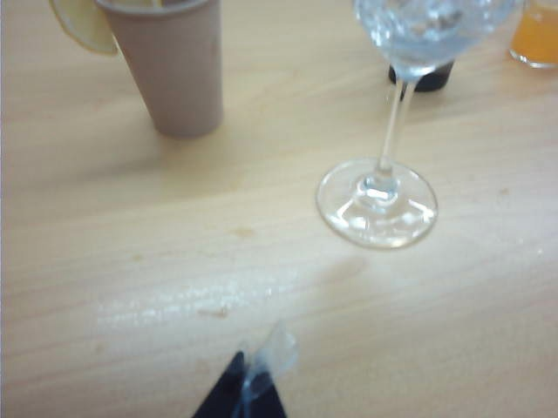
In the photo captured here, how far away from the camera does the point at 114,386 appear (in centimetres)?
17.8

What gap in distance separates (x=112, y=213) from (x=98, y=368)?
96 millimetres

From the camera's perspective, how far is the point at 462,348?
189 mm

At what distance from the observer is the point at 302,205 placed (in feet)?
0.814

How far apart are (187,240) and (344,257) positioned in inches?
3.58

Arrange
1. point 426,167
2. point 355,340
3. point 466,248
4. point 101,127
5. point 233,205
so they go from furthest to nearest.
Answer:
point 101,127
point 426,167
point 233,205
point 466,248
point 355,340

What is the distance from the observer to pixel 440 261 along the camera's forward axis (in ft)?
0.724

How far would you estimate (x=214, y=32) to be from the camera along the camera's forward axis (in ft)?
0.804

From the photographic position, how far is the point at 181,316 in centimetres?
20.0

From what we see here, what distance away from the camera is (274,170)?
0.269m

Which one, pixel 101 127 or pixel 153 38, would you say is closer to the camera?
pixel 153 38

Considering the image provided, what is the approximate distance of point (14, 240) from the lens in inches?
9.09

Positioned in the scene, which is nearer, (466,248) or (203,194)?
(466,248)

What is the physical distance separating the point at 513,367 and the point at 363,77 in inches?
9.89

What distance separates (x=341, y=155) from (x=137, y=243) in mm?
146

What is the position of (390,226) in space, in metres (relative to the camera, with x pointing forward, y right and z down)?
(0.235, 0.062, 0.010)

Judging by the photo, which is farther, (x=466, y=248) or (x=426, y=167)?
(x=426, y=167)

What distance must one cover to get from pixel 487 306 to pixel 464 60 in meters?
0.253

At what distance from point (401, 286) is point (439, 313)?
0.023 metres

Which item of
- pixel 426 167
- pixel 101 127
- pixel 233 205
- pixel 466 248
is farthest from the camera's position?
pixel 101 127

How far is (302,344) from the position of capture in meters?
0.190

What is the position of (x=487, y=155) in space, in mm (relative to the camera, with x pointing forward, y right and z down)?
(278, 141, -38)

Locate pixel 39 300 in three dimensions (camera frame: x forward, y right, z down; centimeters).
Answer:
(20.6, -12.8, 4.7)
